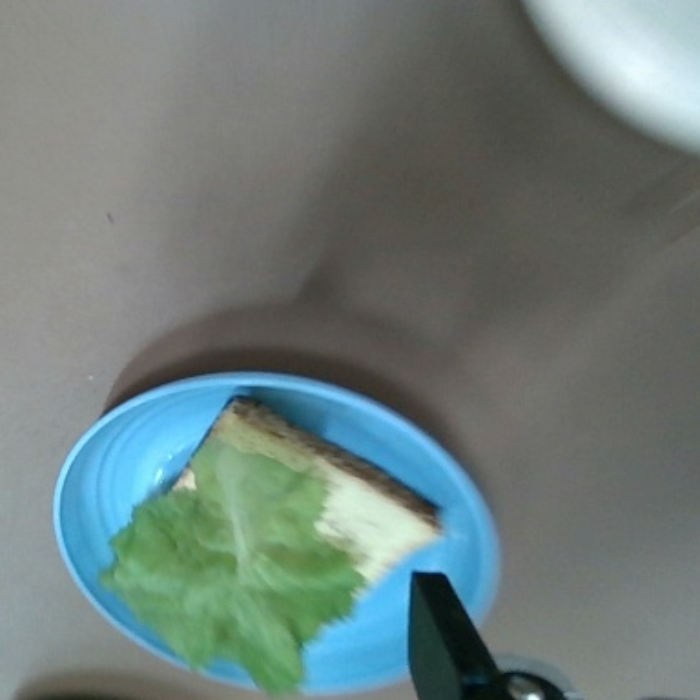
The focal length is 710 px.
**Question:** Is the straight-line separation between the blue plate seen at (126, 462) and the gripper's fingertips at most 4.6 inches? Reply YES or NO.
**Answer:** NO

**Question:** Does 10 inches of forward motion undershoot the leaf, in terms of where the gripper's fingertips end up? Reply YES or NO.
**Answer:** NO

